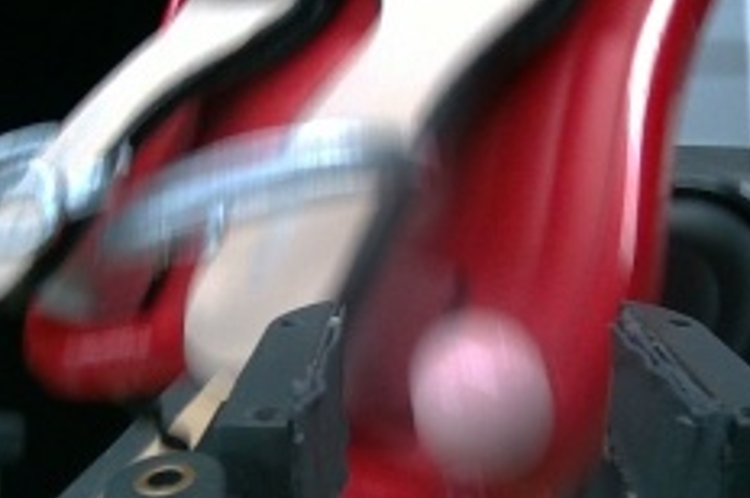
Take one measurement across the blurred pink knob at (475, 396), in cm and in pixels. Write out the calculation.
True size ≈ 3.2 cm
Edge pixels: (412, 396), (551, 396)
Size in pixels = 551 - 412 = 139 px
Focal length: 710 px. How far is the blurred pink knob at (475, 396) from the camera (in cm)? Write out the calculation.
Depth = focal length * true size / size in pixels = 710 * 3.2 / 139 = 16.3 cm
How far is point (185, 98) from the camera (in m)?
0.275
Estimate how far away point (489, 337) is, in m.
0.165
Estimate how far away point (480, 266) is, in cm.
20.1
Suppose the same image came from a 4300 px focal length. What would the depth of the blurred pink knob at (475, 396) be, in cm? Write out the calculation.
Depth = focal length * true size / size in pixels = 4300 * 3.2 / 139 = 99.0 cm
